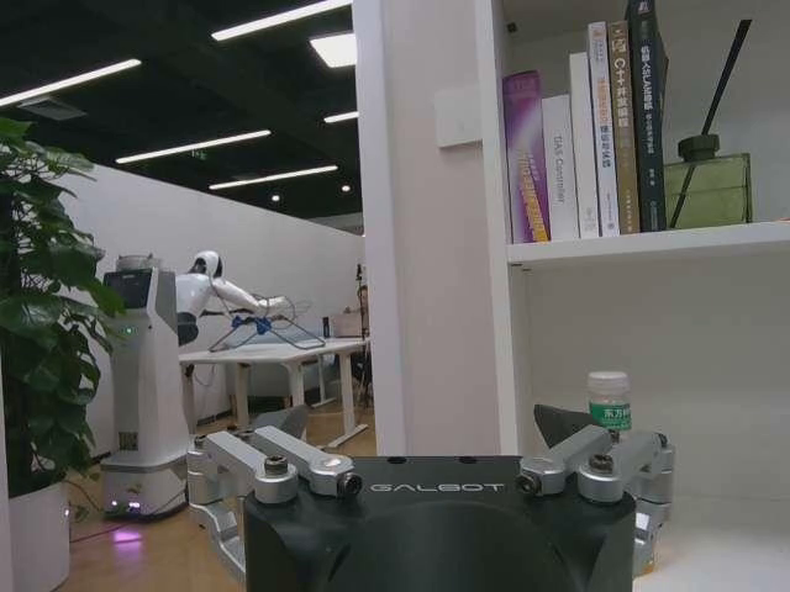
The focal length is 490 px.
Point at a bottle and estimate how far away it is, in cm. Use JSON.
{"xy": [607, 387], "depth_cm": 49.5}
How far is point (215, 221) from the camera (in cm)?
455.0
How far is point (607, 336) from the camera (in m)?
0.695
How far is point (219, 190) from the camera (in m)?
7.338
